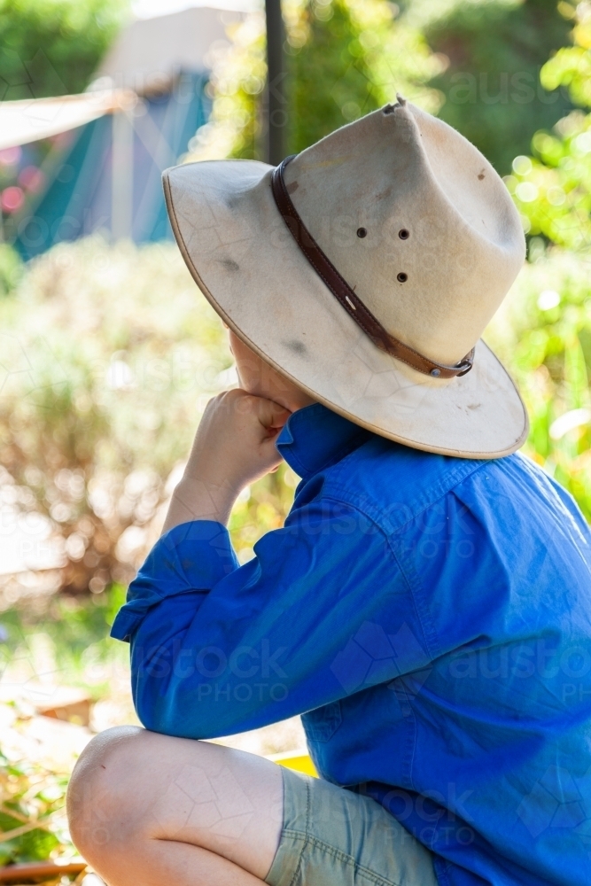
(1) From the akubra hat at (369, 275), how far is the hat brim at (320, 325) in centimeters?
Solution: 5.7 cm.
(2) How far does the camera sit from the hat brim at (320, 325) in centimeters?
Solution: 118.1 cm.
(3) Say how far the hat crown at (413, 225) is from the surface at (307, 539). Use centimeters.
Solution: 25.8 cm.
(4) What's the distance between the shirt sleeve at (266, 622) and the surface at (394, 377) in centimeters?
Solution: 22.6 cm.
